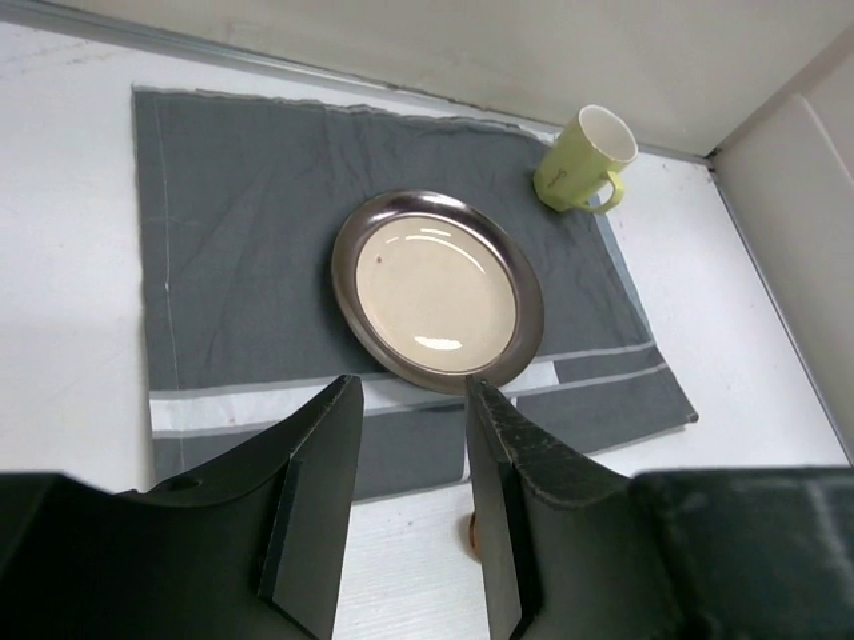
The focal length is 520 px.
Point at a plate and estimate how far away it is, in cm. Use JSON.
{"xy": [437, 292], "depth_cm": 51.8}
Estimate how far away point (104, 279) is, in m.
0.401
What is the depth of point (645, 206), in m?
0.750
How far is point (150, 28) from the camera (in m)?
0.529
